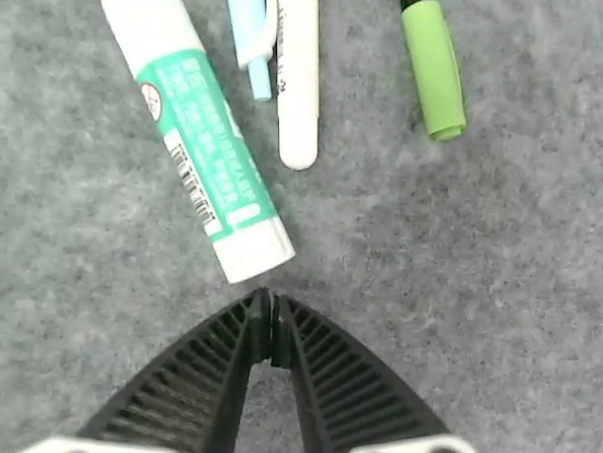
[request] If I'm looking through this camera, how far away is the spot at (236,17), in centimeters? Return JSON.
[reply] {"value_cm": 13.3}
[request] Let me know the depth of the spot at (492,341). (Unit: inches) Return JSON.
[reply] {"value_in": 5.8}
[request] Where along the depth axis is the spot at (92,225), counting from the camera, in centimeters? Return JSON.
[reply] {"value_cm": 12.9}
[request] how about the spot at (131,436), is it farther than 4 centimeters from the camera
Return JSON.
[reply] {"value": true}
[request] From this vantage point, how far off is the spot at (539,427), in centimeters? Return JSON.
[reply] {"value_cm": 14.9}
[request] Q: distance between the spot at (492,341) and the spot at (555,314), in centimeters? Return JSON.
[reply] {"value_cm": 2.5}
